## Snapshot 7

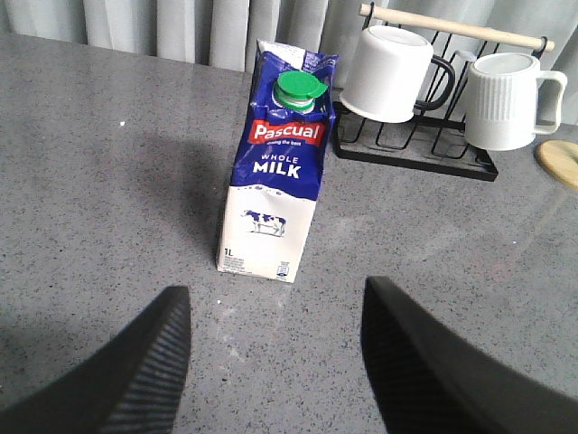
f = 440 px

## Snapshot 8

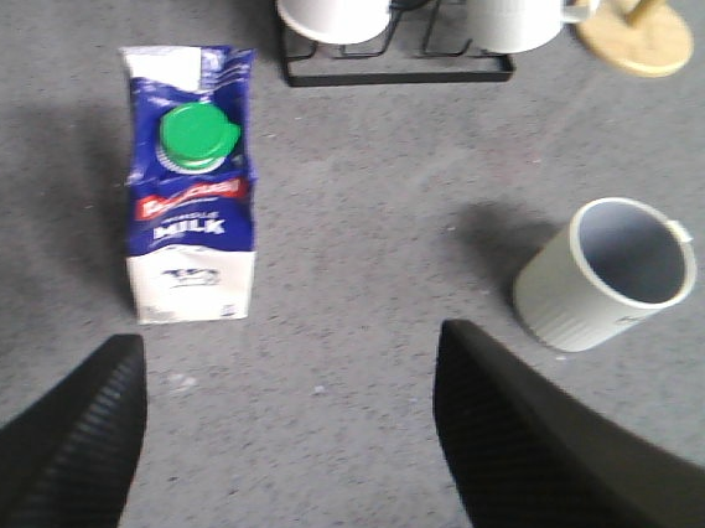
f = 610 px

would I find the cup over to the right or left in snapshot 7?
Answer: Right
